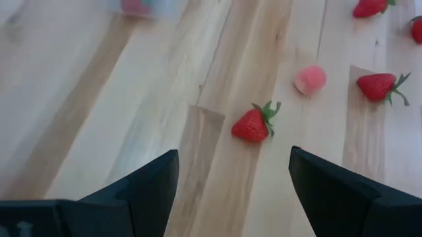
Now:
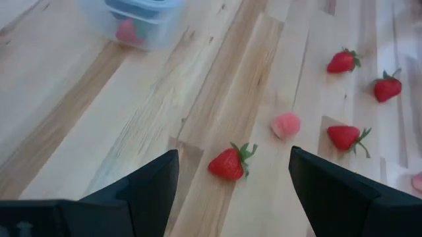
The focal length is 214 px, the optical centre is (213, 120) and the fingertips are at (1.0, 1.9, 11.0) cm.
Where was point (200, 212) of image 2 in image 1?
[227, 176]
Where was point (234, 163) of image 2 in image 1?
[257, 124]
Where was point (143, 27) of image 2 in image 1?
out of view
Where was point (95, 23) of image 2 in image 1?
out of view
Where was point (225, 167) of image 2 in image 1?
[248, 129]
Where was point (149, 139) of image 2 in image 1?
[169, 110]
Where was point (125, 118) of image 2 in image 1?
[142, 91]
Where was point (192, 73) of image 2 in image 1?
[204, 37]
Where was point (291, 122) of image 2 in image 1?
[316, 75]
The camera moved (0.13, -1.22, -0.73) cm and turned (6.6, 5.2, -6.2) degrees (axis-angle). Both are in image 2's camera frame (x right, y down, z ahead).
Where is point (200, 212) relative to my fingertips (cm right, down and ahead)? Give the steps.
Same point in image 1: (227, 176)
Lens distortion: small
Without the rotation = (227, 176) rotated by (-6.6, -5.2, 6.2) degrees = (200, 203)
Shift in y = 203 - 212 = -9 px, too small to triangulate
Estimated depth ≈ 20.7 cm
Right of the camera = (x - centre x) * depth / focal length = (200 - 213) * 20.7 / 214 = -1.3 cm
Down from the camera = (y - centre y) * depth / focal length = (212 - 120) * 20.7 / 214 = 8.9 cm
Offset = (right, down, depth) - fingertips = (-1.3, 8.9, 20.7) - (1.0, 1.9, 11.0) = (-2.3, 7.0, 9.7) cm
Would the fingertips close on that exact spot? no
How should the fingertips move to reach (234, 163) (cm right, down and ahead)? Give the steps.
Same point in image 1: (257, 124)
Lens distortion: small
Without the rotation = (257, 124) rotated by (-6.6, -5.2, 6.2) degrees = (235, 152)
Shift in y = 152 - 163 = -11 px
Pixels from centre = 152 - 120 = 32 px
Depth = (focal length * move down - pixels from centre * move ahead) / shift = (214 * (-1.22) - 32 * (-0.73)) / (-11) = (-261.08 - (-23.36)) / (-11) = -237.72 / (-11) = 21.6 cm
Right of the camera = (x - centre x) * depth / focal length = (234 - 213) * 21.6 / 214 = 2.1 cm
Down from the camera = (y - centre y) * depth / focal length = (163 - 120) * 21.6 / 214 = 4.3 cm
Offset = (right, down, depth) - fingertips = (2.1, 4.3, 21.6) - (1.0, 1.9, 11.0) = (1.1, 2.4, 10.6) cm
Would the fingertips close on that exact spot? no
